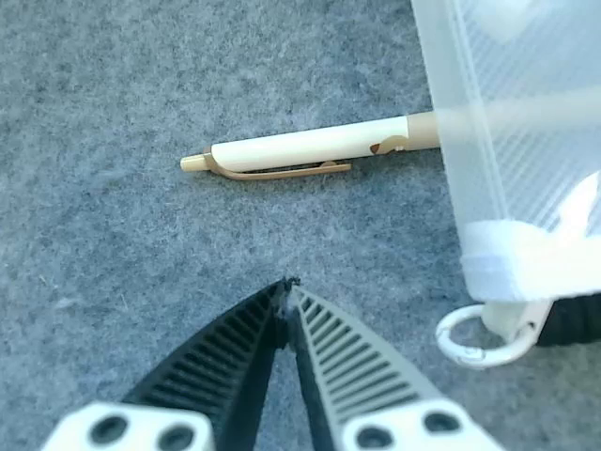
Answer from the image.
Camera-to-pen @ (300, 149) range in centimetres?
It's about 13.3 cm away.
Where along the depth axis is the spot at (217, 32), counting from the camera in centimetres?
It's roughly 14.9 cm from the lens.
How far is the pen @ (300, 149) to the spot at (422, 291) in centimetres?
Estimated: 5.7 cm.
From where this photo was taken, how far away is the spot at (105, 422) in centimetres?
7.5 cm from the camera.
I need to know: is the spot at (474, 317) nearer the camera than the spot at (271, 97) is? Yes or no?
Yes
